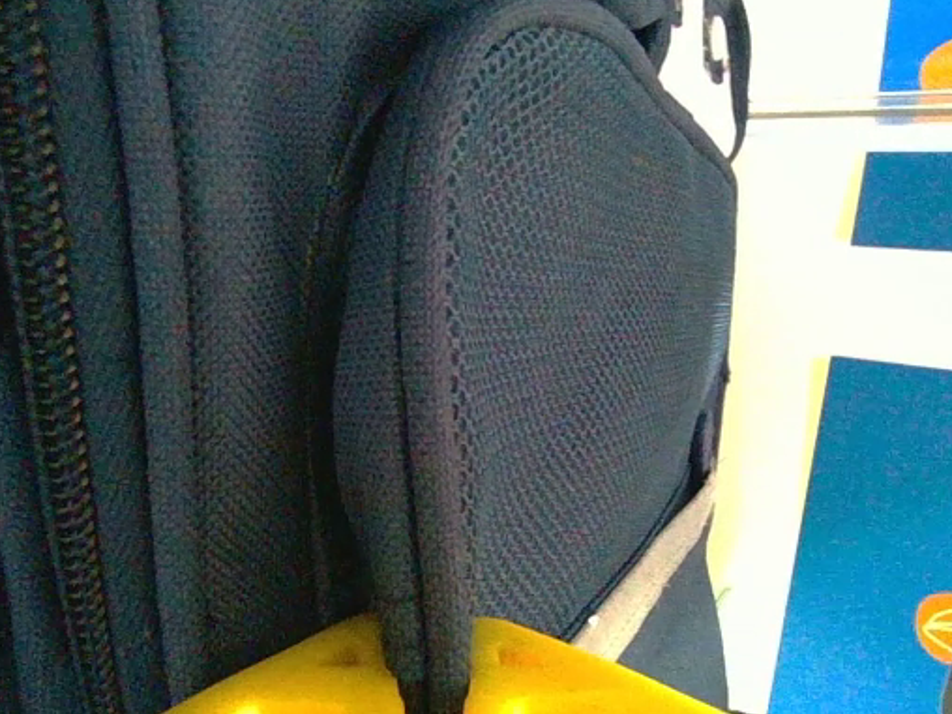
approach-axis distance from the fingertips to the bag at x=283, y=304 (meters) ... 0.006
Gripper-view vertical move to the bag at x=283, y=304 ... up
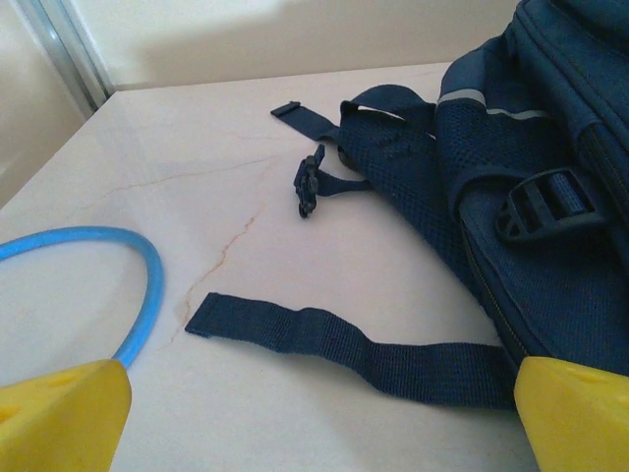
approach-axis distance from the fingertips to the bag at x=507, y=171 (meters) ... 0.099
Gripper-view vertical move to the bag at x=507, y=171 ... up
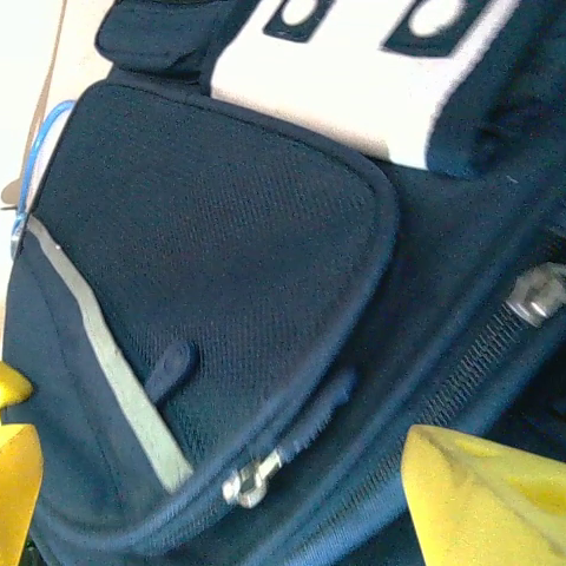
approach-axis distance from the fingertips to the silver metal zip slider at x=552, y=285 (meters) ... 0.027
Gripper-view vertical move to the silver metal zip slider at x=552, y=285 ... up
